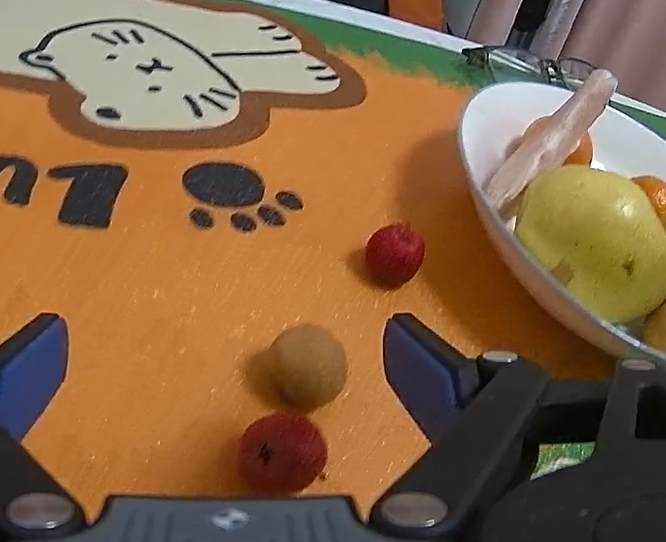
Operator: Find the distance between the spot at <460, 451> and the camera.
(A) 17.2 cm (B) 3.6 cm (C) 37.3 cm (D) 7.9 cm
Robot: (D) 7.9 cm
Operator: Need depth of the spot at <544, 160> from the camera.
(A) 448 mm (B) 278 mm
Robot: (B) 278 mm
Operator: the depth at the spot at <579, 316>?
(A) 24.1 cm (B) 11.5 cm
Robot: (A) 24.1 cm
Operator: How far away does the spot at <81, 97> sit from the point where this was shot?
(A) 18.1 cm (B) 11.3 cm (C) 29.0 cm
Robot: (C) 29.0 cm
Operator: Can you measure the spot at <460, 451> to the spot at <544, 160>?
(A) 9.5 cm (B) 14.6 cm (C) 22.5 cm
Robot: (C) 22.5 cm
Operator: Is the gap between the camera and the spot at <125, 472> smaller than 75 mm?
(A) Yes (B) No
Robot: (B) No
